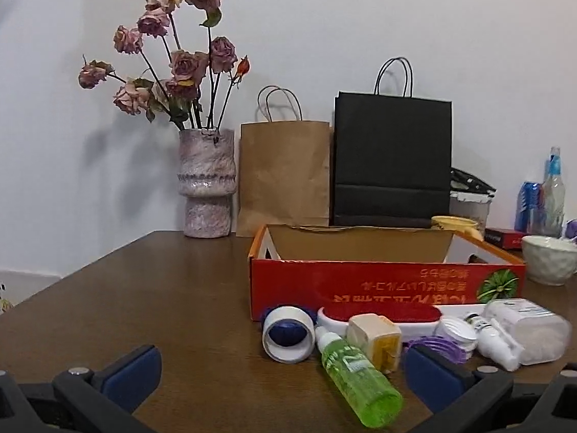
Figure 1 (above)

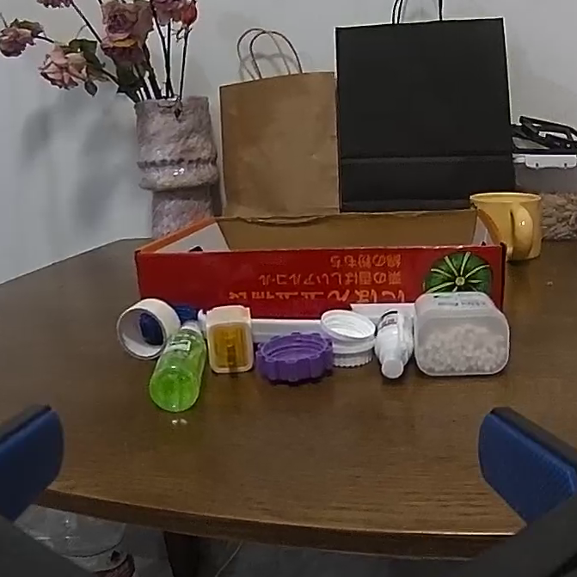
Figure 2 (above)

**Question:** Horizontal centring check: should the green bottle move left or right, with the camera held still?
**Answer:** Right

